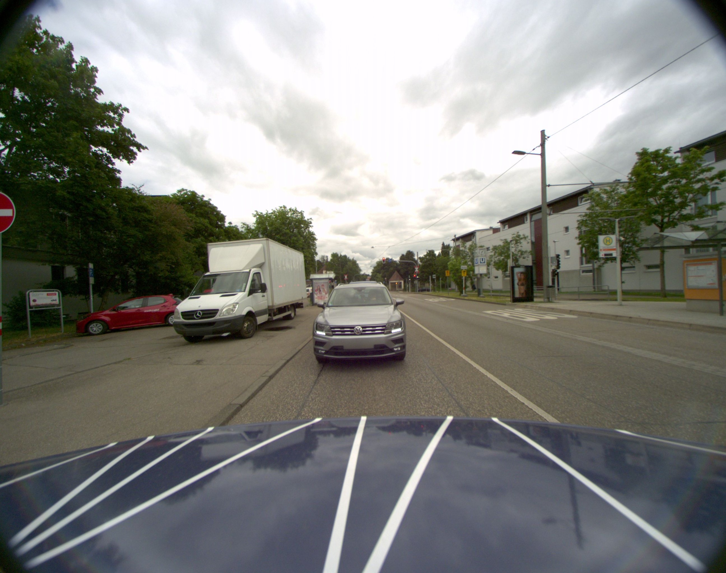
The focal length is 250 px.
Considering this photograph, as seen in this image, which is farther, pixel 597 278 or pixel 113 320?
pixel 597 278

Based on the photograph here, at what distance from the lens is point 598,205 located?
2280cm

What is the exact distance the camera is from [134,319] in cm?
1084

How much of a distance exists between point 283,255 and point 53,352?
728 cm

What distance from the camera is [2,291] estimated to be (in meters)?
13.2

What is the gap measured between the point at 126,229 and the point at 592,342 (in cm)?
1977

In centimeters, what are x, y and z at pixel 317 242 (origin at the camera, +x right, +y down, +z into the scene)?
(-940, -928, 5106)

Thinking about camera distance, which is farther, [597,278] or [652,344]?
[597,278]

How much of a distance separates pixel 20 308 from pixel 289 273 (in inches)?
496

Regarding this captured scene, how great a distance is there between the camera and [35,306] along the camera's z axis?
10.1 metres

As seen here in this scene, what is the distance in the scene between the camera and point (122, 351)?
24.4ft

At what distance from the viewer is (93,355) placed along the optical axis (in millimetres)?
7038

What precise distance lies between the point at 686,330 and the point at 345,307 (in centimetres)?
936

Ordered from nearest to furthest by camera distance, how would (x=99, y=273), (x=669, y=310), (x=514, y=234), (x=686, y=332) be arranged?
1. (x=686, y=332)
2. (x=669, y=310)
3. (x=99, y=273)
4. (x=514, y=234)

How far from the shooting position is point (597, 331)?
7.97 meters

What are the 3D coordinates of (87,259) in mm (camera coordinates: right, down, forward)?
(-15462, -1646, 14229)

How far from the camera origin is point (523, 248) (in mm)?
35594

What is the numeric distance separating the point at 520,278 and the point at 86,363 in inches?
765

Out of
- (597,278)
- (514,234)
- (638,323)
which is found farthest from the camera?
(514,234)

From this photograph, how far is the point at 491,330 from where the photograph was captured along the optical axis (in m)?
9.04

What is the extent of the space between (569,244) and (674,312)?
925 inches

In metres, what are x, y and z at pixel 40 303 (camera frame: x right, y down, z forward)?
(-13.09, 0.58, 10.30)

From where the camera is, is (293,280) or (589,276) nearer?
(293,280)
